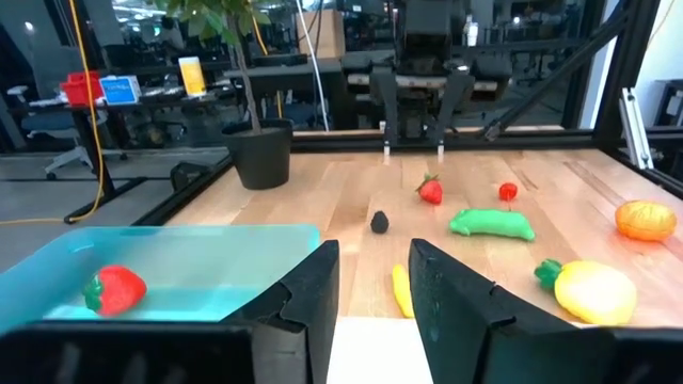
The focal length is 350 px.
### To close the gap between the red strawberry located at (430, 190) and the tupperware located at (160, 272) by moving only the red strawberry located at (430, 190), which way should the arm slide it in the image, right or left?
left

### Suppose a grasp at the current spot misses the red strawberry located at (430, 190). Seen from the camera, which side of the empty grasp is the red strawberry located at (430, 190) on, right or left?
right

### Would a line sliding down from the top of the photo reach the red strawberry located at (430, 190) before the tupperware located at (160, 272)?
yes

